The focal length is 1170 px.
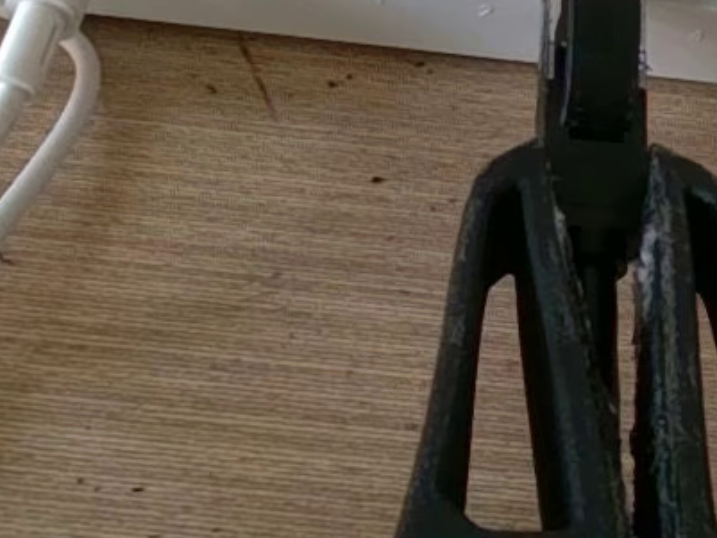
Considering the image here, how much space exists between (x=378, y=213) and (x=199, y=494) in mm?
40

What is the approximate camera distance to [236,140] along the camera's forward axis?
14.9cm

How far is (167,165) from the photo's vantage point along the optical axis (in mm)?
147

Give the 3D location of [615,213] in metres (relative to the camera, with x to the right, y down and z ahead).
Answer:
(0.025, -0.005, 0.111)

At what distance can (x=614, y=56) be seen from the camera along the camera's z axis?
118 millimetres

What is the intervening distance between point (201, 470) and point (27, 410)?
0.067 feet

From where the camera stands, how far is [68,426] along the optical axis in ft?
0.43

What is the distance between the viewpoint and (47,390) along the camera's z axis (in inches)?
5.23

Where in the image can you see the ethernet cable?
[590,77]

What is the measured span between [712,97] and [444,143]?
1.46 inches

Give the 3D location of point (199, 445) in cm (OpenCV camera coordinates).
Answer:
(-1.7, 1.9, 12.9)

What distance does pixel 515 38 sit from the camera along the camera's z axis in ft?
0.49

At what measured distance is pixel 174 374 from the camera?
0.438 feet

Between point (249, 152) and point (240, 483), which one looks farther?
point (249, 152)

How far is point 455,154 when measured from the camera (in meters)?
0.15

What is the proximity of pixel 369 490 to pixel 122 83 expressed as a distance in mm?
63
